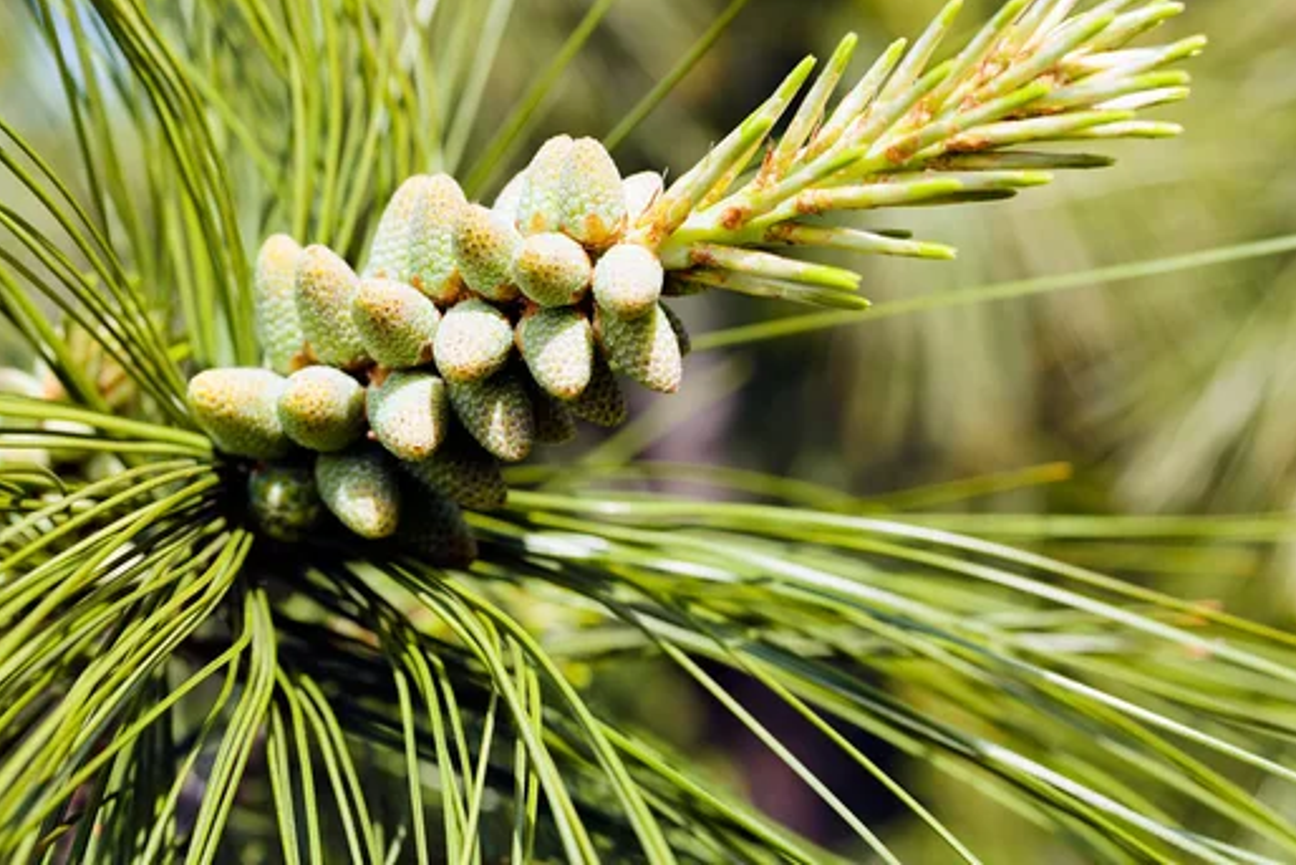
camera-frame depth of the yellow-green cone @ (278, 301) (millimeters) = 177
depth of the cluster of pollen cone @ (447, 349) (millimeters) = 163
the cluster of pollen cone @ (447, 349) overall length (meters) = 0.043
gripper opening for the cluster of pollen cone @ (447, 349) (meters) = 0.025
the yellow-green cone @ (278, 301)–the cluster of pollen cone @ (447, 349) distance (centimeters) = 2.2
